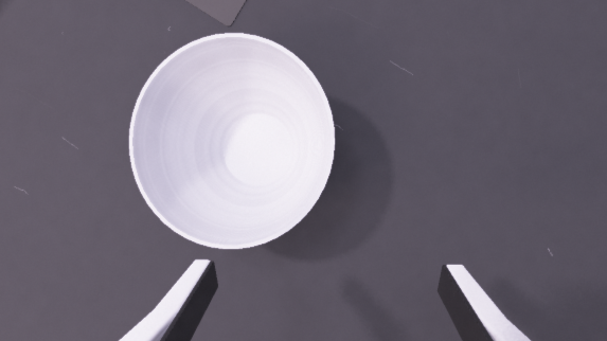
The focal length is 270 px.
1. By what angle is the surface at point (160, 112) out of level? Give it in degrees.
66
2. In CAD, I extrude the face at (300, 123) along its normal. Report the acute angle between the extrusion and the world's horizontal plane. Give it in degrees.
40
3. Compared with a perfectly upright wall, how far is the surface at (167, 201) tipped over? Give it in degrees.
21
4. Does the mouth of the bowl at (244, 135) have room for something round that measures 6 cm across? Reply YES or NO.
YES.
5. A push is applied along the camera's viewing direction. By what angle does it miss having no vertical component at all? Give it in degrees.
80
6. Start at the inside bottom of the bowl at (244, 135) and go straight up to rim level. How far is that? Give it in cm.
5
